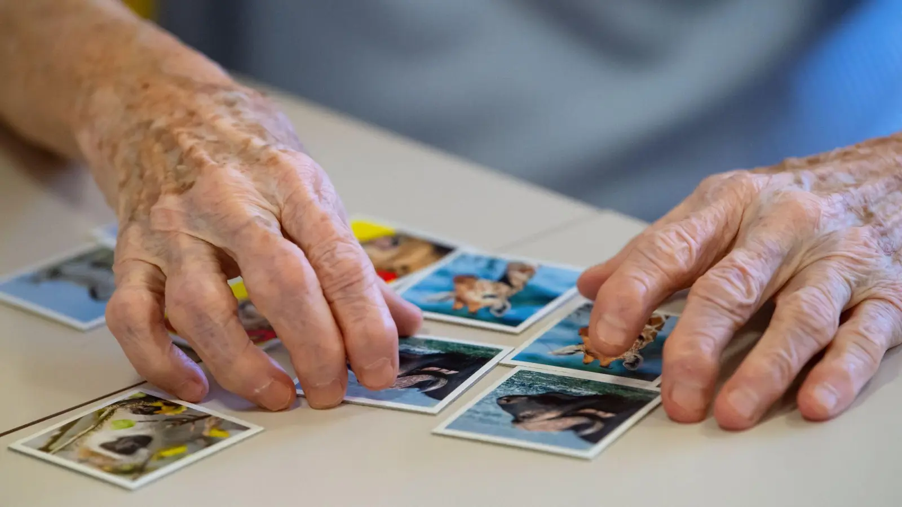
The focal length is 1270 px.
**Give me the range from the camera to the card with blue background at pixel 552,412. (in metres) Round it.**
0.39

